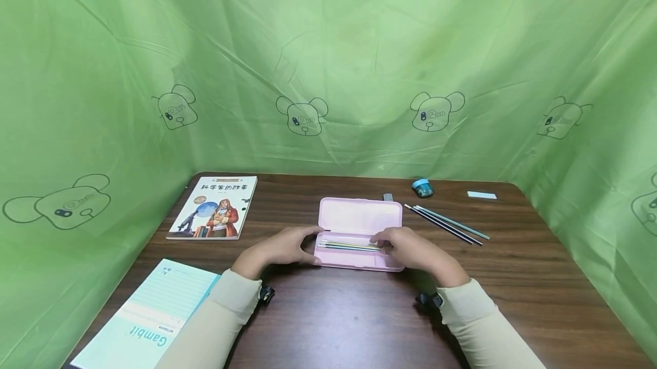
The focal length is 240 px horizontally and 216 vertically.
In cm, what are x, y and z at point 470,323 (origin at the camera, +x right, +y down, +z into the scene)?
(21.5, 23.9, 36.7)

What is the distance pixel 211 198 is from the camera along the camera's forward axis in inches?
25.99

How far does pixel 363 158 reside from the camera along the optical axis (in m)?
0.682

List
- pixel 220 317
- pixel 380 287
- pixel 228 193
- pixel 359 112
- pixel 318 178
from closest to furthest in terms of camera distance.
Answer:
pixel 220 317, pixel 380 287, pixel 359 112, pixel 228 193, pixel 318 178

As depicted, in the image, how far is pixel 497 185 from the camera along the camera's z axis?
71.3 cm

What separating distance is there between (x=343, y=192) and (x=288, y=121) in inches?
10.64

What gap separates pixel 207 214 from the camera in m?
0.621

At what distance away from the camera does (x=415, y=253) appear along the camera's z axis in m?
0.421

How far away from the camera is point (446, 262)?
0.404m

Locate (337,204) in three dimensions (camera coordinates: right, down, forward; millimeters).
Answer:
(16, 56, 586)

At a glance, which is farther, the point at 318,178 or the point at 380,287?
the point at 318,178

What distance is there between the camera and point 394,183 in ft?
2.417

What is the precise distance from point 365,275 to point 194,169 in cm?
59.1

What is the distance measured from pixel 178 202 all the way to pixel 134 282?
9.52 inches

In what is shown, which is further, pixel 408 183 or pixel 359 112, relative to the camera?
pixel 408 183

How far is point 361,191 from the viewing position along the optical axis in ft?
2.304

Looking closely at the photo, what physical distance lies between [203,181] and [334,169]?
39.3 centimetres

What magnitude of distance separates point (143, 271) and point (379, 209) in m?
0.549

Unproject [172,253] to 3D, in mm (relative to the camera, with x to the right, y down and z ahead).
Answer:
(-361, 176, 544)

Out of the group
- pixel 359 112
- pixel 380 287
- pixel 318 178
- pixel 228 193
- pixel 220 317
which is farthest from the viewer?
pixel 318 178

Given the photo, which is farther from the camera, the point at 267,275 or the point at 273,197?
the point at 273,197

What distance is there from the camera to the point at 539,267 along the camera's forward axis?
0.531m

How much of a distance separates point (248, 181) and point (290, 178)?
12.5cm
